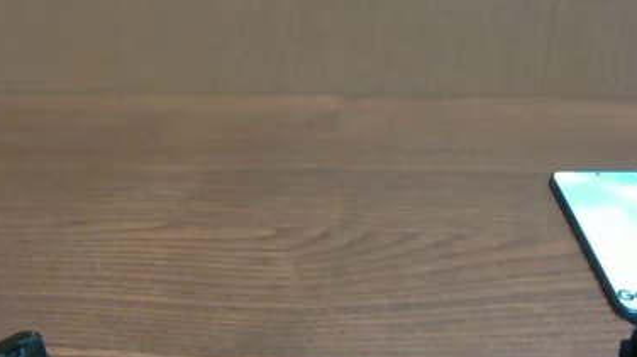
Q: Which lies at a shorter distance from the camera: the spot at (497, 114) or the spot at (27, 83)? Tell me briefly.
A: Should be the spot at (497, 114).
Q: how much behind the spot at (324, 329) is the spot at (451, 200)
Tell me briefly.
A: Around 4 inches deeper.
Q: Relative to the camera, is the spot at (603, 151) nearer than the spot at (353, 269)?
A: No
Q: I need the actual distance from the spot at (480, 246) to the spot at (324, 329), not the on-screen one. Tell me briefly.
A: Looks like 5 inches.
